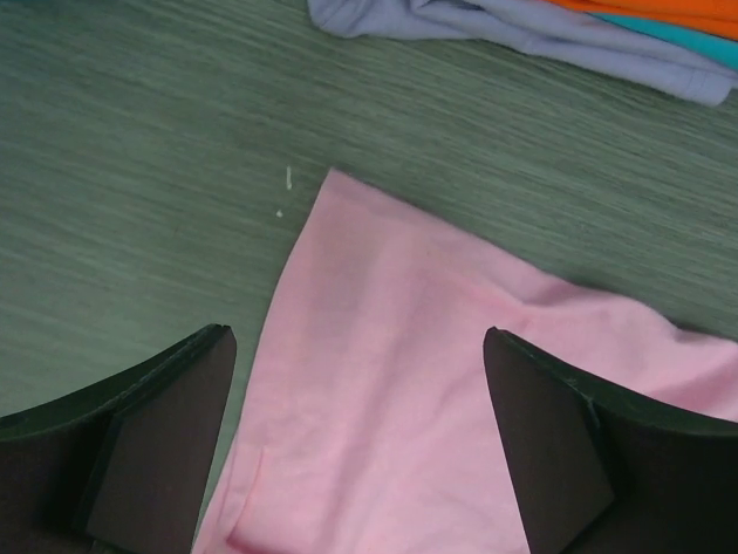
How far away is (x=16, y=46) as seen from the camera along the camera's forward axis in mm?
204

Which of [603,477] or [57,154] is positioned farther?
[57,154]

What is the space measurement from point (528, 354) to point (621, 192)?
0.544 ft

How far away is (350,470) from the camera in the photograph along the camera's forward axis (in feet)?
0.787

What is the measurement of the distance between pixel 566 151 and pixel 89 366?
260mm

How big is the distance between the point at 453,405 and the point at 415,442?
0.028 metres

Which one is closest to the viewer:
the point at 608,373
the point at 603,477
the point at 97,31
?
the point at 603,477

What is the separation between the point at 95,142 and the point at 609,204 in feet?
0.832

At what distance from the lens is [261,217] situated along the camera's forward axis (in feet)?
0.729

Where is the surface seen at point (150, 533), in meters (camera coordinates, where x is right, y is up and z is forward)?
(-0.044, -0.051, 0.090)

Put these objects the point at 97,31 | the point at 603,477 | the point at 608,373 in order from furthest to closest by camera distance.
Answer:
1. the point at 608,373
2. the point at 97,31
3. the point at 603,477

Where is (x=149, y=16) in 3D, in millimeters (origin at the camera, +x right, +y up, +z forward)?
(-100, 118, 208)

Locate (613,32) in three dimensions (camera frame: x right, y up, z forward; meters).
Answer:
(0.106, 0.106, 0.198)

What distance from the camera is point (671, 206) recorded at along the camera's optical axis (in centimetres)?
23.9

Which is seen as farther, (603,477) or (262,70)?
(262,70)

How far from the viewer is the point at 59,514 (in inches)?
2.52

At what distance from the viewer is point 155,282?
0.221m

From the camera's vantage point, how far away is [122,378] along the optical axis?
95mm

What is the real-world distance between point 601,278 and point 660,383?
65 mm

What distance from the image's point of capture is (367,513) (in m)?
0.243

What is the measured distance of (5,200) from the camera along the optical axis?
8.31 inches

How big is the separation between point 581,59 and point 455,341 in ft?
0.482
